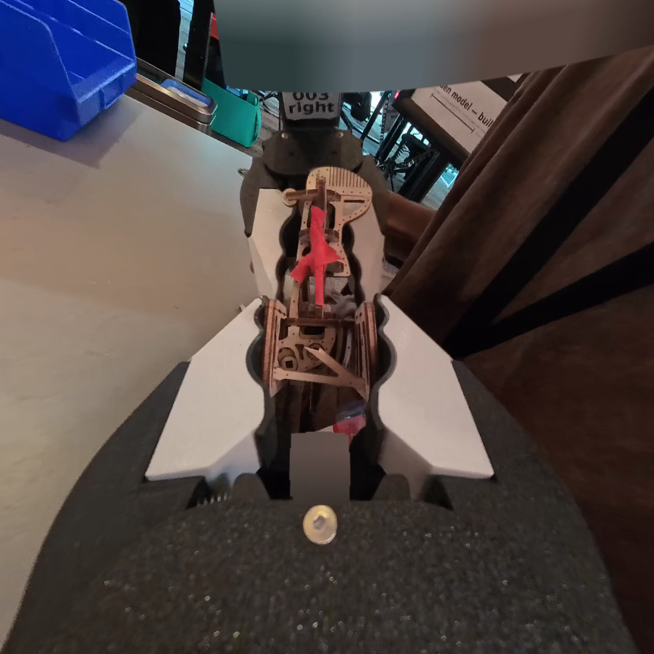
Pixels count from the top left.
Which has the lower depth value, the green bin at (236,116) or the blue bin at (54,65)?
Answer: The blue bin is nearer.
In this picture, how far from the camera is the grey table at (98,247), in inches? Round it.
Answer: 10 inches or so.
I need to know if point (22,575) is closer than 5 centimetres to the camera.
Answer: No.
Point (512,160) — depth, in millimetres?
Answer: Maybe 204 millimetres.
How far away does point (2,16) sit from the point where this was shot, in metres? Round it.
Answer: Roughly 0.23 metres from the viewpoint.
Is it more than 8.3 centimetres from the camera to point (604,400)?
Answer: Yes.
